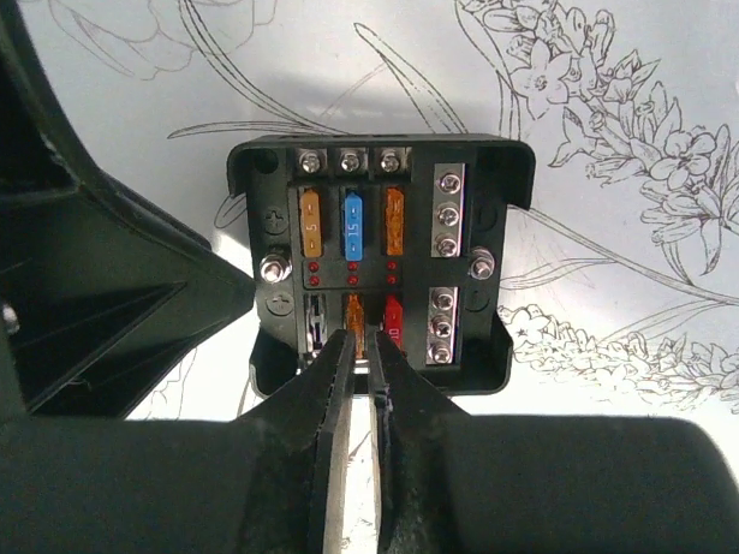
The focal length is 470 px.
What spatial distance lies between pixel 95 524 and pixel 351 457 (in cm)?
19.4

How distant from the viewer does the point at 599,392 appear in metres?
0.20

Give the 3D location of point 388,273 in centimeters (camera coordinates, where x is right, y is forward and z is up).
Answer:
(0.6, 15.7, 0.1)

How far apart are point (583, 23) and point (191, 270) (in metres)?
0.14

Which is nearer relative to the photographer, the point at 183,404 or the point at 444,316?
the point at 444,316

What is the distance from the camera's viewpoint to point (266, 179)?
0.15 m

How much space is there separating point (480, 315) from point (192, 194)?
111mm

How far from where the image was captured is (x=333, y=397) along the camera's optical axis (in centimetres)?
9.9

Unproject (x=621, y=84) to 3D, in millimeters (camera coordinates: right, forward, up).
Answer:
(86, 161, 66)

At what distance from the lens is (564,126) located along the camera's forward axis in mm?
165

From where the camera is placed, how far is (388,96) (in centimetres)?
15.9

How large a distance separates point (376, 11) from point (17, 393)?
0.14 meters

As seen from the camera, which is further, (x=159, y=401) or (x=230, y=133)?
(x=159, y=401)

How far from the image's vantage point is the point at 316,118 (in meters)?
0.16

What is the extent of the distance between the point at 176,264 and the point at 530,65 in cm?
12.9

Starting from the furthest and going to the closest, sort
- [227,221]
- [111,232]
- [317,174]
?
[227,221]
[317,174]
[111,232]

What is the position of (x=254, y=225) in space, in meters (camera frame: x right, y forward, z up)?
(-0.038, 0.154, 0.017)

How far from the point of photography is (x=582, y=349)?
0.647ft

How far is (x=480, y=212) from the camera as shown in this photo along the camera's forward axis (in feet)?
0.51

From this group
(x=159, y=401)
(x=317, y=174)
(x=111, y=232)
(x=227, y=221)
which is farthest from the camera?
(x=159, y=401)

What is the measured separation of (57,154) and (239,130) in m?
0.09

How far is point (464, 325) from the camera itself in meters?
0.17
